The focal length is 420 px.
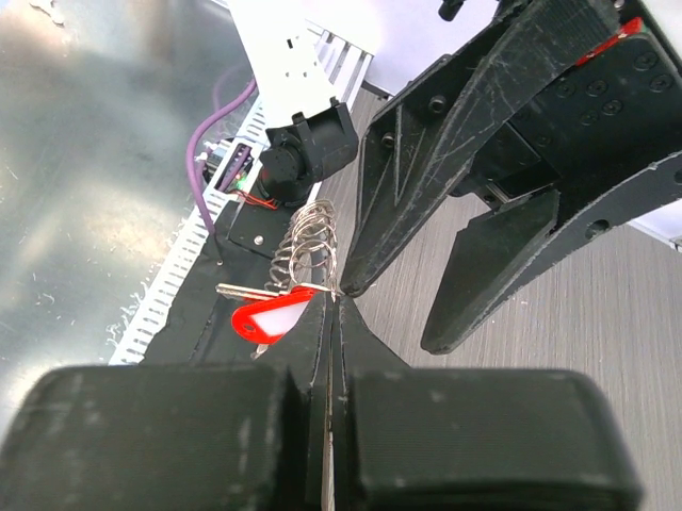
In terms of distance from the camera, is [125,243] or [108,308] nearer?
[108,308]

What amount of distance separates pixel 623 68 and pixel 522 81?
0.03m

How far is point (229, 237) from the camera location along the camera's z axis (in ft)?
1.57

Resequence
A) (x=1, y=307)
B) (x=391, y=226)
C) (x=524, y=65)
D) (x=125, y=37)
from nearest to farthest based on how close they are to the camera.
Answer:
(x=524, y=65)
(x=391, y=226)
(x=1, y=307)
(x=125, y=37)

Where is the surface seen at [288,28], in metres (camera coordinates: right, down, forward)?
(-0.048, -0.202, 0.369)

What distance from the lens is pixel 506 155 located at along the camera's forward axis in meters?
0.17

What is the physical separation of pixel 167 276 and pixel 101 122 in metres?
0.21

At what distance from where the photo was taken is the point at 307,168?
41.5cm

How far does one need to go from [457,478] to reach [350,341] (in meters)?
0.07

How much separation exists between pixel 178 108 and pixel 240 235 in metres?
0.19

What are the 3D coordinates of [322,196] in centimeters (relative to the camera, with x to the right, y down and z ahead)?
(-2.6, -7.7, 54.8)

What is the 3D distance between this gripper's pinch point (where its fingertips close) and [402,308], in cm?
38.6

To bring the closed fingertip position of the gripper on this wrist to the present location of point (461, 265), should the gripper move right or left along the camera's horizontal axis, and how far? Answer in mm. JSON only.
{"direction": "right", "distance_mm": 57}

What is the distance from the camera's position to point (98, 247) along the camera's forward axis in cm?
43.1

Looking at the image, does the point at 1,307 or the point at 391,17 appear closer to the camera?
the point at 1,307

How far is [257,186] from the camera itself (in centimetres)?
51.0

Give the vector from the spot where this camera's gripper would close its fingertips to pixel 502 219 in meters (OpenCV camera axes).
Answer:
(0.073, -0.033, 0.034)

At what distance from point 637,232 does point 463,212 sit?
0.37 metres

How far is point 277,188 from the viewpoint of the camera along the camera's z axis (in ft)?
1.58

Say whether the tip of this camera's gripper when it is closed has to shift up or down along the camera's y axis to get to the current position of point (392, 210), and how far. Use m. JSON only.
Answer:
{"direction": "up", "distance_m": 0.034}

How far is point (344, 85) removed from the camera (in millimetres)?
638

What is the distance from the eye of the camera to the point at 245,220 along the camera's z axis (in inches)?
19.34

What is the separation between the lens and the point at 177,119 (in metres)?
0.52

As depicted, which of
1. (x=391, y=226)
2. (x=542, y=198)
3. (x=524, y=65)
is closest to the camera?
(x=524, y=65)

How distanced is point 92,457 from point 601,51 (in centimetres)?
16.1

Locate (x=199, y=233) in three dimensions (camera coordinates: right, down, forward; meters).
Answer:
(-0.162, -0.024, 0.474)

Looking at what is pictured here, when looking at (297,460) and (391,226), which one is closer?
(297,460)
